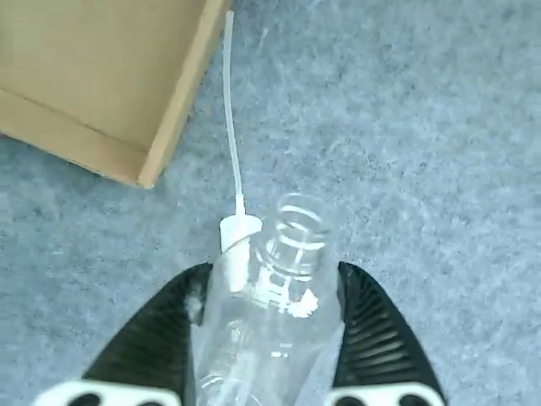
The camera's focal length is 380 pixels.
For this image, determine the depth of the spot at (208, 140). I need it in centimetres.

I'd say 20.2 centimetres.

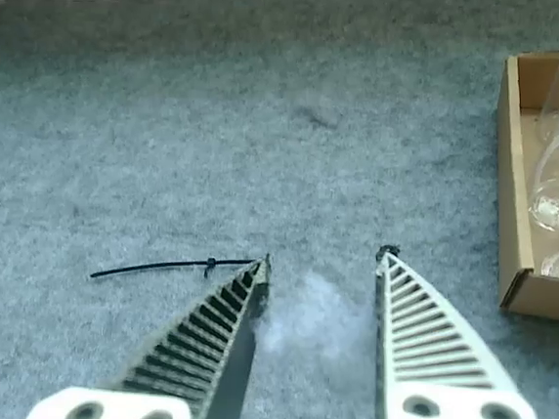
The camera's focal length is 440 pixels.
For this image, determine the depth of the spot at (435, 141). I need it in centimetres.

I'd say 29.0 centimetres.

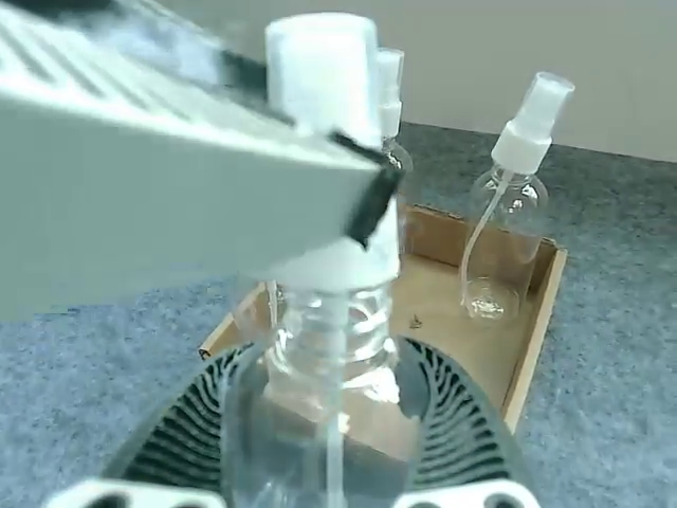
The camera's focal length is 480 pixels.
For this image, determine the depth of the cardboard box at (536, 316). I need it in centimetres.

I'd say 25.2 centimetres.

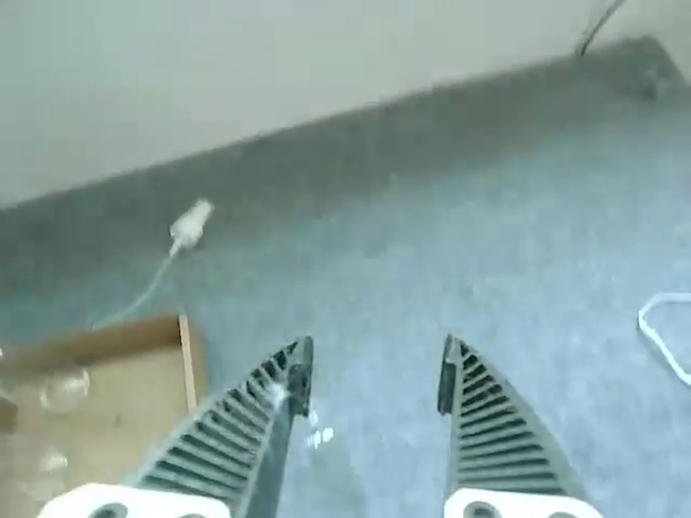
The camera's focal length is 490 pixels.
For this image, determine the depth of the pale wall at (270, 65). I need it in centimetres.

I'd say 41.2 centimetres.

